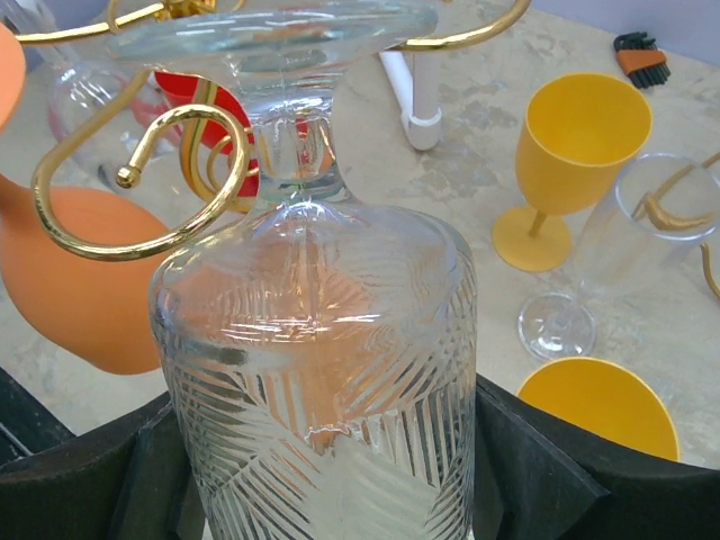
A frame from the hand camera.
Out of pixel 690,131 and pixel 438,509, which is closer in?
Pixel 438,509.
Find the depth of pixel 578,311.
447 millimetres.
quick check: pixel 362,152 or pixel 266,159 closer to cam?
Pixel 266,159.
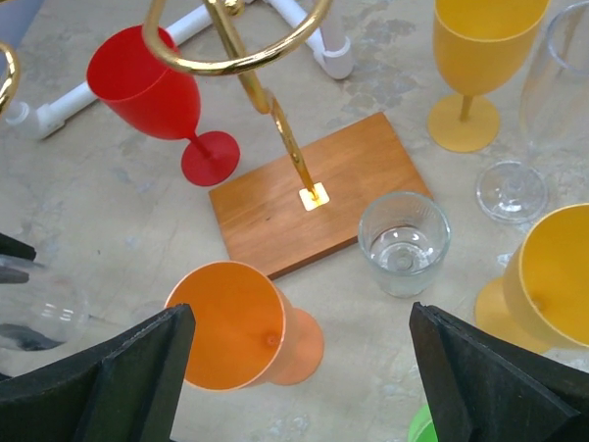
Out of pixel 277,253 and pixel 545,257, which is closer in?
Pixel 545,257.
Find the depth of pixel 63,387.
74 millimetres.
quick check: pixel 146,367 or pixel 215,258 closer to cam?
Pixel 146,367.
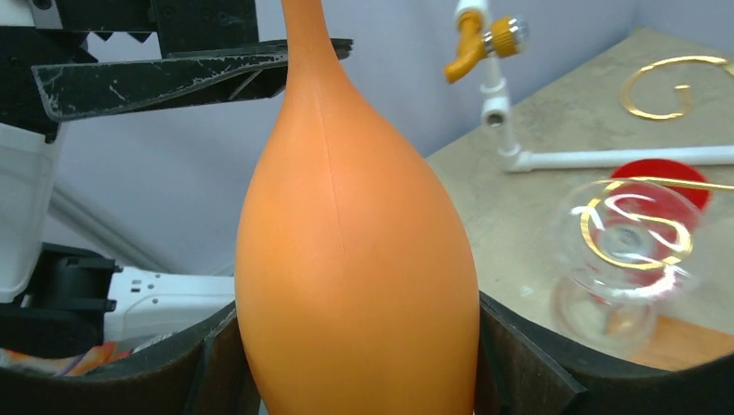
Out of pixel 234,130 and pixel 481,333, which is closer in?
Pixel 481,333.
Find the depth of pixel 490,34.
404 millimetres.
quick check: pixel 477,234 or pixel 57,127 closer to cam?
Pixel 57,127.
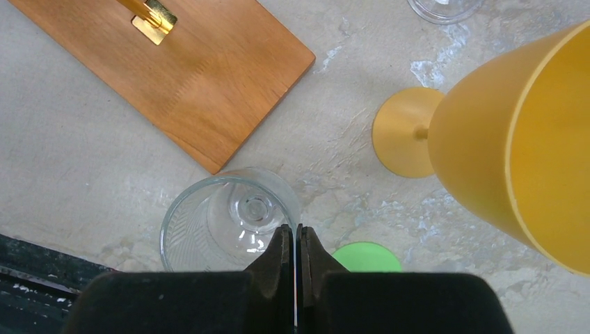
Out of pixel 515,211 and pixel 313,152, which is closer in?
Pixel 515,211.
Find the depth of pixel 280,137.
251 millimetres.
